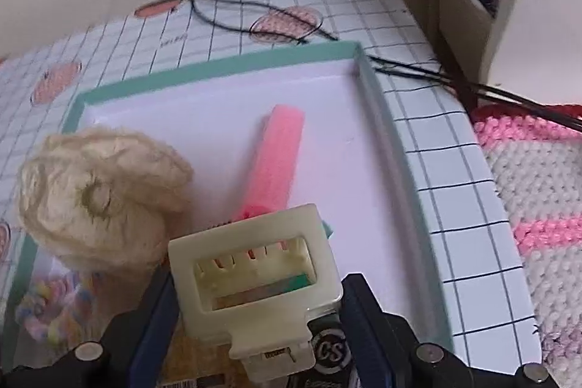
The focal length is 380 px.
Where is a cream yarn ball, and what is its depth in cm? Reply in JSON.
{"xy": [104, 200], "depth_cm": 17.1}
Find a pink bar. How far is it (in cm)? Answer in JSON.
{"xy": [279, 160], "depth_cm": 20.6}
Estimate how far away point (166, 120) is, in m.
0.284
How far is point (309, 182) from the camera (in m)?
0.227
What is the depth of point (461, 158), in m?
0.216
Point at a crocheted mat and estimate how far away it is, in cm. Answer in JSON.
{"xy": [573, 258], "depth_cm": 16.6}
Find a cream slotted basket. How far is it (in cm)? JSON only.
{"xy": [214, 253], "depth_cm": 10.9}
